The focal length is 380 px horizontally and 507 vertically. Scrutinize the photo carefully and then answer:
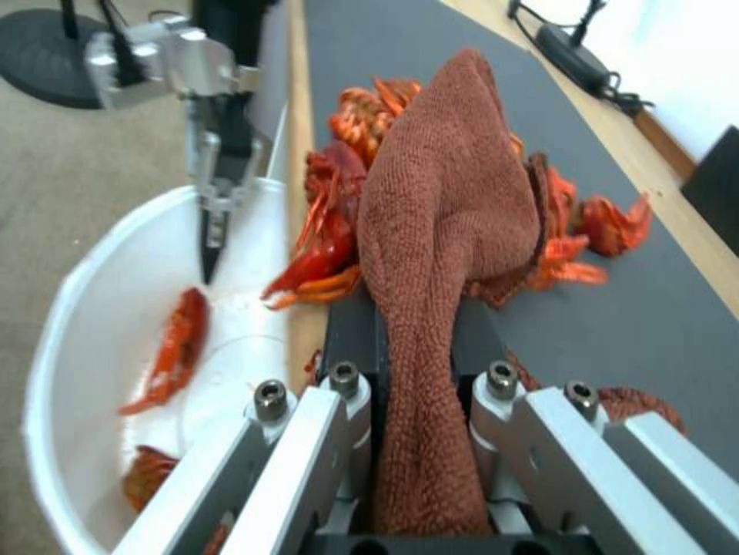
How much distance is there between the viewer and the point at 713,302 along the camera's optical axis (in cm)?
32.2

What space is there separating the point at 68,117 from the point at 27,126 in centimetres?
10.2

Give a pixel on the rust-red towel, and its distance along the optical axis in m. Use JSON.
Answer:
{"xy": [442, 208], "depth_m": 0.129}

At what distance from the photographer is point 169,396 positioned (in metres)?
0.29

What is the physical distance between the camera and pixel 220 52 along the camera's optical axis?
236mm

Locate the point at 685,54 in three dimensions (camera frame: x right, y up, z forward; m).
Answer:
(0.539, 0.290, 0.640)

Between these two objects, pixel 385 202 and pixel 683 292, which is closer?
pixel 385 202

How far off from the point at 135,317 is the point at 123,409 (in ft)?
0.17

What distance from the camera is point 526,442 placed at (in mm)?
77

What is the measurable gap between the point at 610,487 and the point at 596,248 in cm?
27.8

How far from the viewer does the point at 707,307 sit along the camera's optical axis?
314mm

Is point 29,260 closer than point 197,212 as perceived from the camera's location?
No

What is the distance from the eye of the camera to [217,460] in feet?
0.23

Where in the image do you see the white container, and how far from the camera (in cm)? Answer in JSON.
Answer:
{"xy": [85, 371], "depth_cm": 24.6}

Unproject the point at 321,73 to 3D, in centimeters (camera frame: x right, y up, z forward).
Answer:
(-3.6, 11.1, 26.8)

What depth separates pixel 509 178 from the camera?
143 mm

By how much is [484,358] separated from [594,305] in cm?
19.4

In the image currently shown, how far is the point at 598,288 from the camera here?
26.5 centimetres

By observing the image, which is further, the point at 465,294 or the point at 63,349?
the point at 63,349
